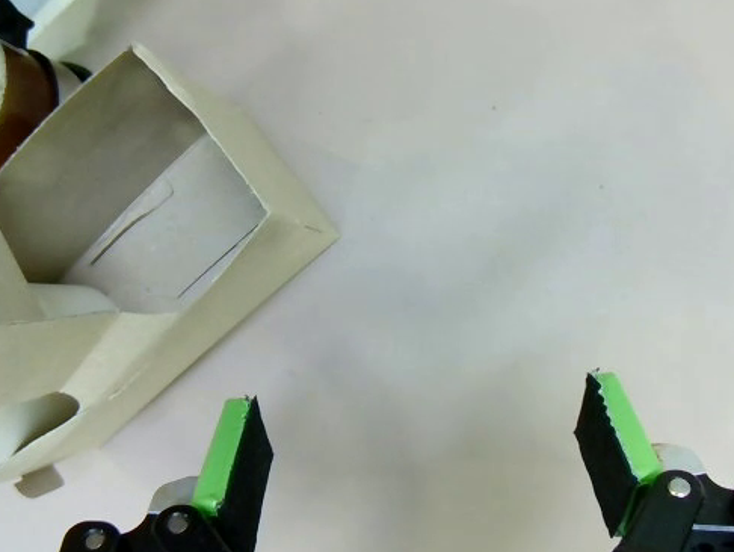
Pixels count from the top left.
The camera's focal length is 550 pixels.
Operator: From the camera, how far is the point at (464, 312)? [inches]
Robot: 9.2
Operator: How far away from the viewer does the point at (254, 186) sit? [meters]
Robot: 0.171
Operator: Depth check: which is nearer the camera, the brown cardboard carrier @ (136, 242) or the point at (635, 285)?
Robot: point at (635, 285)
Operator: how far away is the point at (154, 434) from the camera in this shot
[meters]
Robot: 0.260
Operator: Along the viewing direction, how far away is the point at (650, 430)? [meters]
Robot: 0.216
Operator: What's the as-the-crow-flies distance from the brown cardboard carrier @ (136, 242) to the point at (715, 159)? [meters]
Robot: 0.285
